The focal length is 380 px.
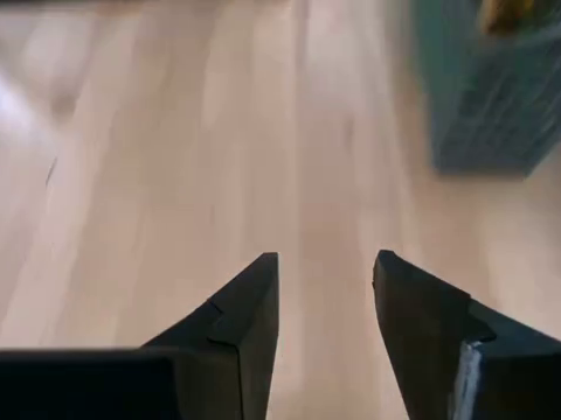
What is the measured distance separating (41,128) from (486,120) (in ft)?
1.420

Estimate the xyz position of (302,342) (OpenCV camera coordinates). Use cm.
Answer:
(1.6, 9.5, 27.2)

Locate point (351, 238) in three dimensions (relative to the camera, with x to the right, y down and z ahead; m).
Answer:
(0.058, 0.023, 0.308)

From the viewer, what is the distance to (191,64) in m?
0.442

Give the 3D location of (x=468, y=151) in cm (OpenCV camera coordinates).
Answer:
(13.8, -4.3, 27.3)

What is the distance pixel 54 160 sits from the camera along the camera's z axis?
39.0cm

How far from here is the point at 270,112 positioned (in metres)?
0.388

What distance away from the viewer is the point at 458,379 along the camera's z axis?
61 mm

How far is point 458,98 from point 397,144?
0.374ft

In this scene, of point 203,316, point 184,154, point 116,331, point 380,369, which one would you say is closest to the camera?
point 203,316

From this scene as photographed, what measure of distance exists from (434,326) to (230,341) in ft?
0.121

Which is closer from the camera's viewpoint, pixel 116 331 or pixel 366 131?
pixel 116 331

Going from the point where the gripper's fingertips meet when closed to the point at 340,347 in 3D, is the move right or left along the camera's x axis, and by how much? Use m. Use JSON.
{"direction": "right", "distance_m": 0.029}

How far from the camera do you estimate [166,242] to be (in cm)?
32.7

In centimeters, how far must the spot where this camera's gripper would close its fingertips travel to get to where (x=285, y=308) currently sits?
18.6

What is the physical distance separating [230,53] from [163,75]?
0.270 ft

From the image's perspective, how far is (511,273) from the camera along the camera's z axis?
278 millimetres

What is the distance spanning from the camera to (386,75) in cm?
39.6

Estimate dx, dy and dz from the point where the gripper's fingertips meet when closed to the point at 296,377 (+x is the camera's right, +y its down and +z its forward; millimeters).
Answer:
(-2, 97, 152)

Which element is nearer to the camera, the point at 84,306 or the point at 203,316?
the point at 203,316

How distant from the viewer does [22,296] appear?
12.47 inches

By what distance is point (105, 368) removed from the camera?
0.035m

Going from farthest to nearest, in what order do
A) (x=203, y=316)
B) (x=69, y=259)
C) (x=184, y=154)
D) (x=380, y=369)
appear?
(x=184, y=154) → (x=69, y=259) → (x=380, y=369) → (x=203, y=316)

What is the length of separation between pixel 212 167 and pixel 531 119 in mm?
258

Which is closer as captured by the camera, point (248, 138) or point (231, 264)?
point (231, 264)

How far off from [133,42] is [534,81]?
0.445m

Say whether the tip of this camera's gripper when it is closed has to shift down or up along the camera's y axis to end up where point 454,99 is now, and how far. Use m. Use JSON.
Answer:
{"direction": "up", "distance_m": 0.091}
